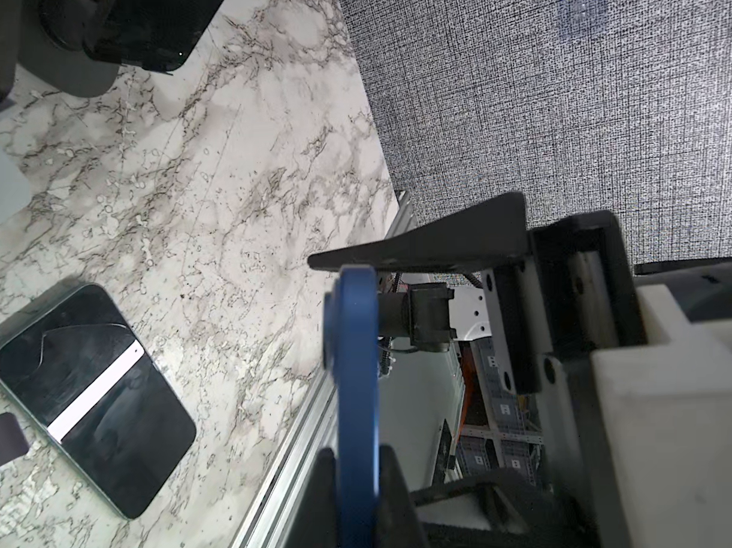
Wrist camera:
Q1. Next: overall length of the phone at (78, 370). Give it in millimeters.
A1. Roughly 142 millimeters

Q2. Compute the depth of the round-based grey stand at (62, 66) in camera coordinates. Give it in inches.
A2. Roughly 10.3 inches

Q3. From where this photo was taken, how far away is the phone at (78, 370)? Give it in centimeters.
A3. Roughly 24.9 centimeters

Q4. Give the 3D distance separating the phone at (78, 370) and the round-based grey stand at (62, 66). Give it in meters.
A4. Roughly 0.183 meters

